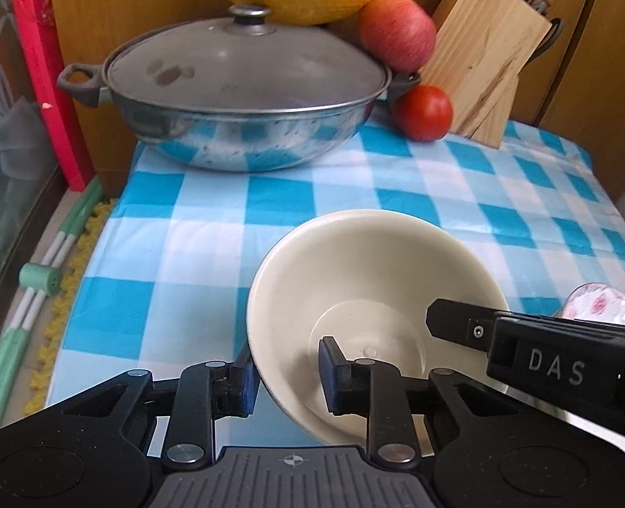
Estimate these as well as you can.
What's the depth of the point at (x=309, y=133) in this frame? I need it in centimeters.

about 25.5 cm

Locate a blue-and-white checked tablecloth with one point.

(x=342, y=190)

Estimate depth: the point at (x=341, y=184). I need it in centimeters.

about 31.5 cm

